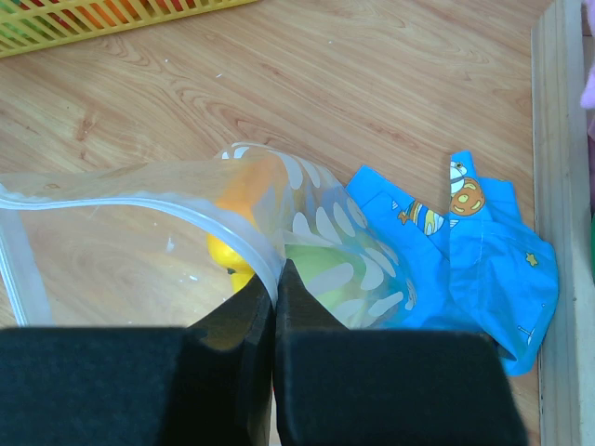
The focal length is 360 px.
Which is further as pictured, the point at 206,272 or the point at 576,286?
the point at 206,272

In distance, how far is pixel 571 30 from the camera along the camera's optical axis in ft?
1.03

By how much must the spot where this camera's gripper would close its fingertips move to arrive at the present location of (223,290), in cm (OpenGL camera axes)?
(-6.5, -5.0, -21.3)

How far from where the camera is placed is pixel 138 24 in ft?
1.28

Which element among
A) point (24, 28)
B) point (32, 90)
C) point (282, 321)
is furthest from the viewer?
point (32, 90)

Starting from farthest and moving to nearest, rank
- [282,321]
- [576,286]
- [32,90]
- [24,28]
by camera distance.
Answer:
[32,90] > [24,28] > [576,286] > [282,321]

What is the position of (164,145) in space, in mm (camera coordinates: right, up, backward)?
(-140, 81, -387)

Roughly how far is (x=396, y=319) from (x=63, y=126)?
0.41m

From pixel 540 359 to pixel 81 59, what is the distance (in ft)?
1.86

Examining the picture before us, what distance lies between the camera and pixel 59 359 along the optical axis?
0.104 feet

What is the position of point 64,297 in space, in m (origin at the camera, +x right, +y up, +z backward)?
(-0.240, -0.080, -0.373)

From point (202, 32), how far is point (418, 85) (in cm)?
24.4

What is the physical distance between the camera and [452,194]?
12.90 inches

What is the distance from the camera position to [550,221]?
1.054ft

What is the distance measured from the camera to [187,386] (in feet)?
0.12

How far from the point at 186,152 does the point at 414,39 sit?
0.27 meters

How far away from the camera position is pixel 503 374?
1.26 inches

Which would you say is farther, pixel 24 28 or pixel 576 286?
pixel 24 28

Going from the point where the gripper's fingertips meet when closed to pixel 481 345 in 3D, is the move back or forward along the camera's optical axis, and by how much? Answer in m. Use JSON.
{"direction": "back", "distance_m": 0.116}

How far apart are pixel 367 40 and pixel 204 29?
18.2 centimetres

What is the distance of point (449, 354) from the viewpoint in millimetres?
32

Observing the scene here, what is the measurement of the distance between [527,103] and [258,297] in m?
0.39

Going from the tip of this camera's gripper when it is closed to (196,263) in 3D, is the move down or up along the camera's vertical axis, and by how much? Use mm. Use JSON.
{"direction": "down", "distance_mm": 24}

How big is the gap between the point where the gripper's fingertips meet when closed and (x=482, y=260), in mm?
219

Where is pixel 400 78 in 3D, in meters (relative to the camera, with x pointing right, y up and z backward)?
(0.111, 0.149, -0.377)

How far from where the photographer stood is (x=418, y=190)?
360 millimetres

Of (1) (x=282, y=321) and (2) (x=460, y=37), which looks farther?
(2) (x=460, y=37)
